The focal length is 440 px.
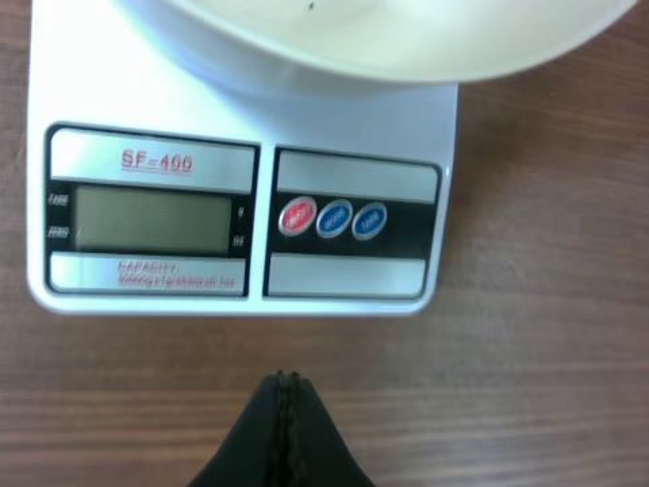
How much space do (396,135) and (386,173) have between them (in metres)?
0.015

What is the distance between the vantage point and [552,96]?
0.223 metres

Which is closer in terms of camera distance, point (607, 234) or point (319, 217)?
point (319, 217)

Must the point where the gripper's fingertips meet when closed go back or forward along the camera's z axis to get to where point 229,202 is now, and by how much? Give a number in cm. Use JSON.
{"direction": "forward", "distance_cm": 5.7}

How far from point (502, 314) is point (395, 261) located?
7.7 centimetres

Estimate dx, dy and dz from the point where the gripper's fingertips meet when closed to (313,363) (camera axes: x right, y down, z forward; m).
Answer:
(0.003, 0.017, 0.093)

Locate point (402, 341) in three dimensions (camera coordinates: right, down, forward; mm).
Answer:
(35, 44, 202)

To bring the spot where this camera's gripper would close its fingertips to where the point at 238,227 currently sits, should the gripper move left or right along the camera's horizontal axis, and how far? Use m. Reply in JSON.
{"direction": "left", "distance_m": 0.022}

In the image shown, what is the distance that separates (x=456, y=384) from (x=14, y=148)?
0.210 m

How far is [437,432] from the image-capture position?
21.1 cm

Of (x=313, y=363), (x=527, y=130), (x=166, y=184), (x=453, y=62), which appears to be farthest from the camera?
(x=527, y=130)

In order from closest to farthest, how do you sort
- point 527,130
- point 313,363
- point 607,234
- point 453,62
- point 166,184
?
point 453,62 < point 166,184 < point 313,363 < point 527,130 < point 607,234

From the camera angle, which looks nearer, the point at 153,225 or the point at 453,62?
the point at 453,62

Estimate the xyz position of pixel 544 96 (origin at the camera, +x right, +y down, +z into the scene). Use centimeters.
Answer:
(10.6, -7.1, 22.1)

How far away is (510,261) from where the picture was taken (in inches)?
8.64

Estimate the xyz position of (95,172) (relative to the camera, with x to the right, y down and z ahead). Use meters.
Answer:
(-0.074, -0.023, 0.136)

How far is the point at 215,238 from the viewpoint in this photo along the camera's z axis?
0.153m

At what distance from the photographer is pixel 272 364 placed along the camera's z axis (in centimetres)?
18.2

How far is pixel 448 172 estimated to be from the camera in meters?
0.179

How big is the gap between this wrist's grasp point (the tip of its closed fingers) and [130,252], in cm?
8.2

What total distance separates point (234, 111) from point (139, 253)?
58 mm

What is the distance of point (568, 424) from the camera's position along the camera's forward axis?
238 millimetres

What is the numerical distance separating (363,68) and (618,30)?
0.750ft

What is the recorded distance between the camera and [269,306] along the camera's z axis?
16.4 cm

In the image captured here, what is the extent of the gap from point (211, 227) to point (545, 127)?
17.1 cm

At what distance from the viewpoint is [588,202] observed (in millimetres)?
234

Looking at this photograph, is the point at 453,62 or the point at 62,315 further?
the point at 62,315
